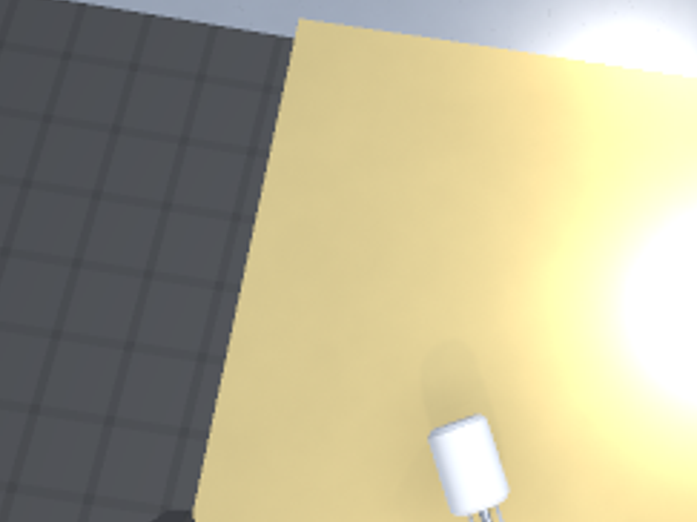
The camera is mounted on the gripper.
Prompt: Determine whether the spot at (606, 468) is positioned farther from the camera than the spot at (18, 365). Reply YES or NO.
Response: NO

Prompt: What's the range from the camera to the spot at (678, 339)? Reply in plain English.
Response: 0.348 m from the camera.

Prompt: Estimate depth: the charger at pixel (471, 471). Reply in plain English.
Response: It's 0.322 m away.

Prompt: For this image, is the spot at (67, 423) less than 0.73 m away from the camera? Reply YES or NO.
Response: YES

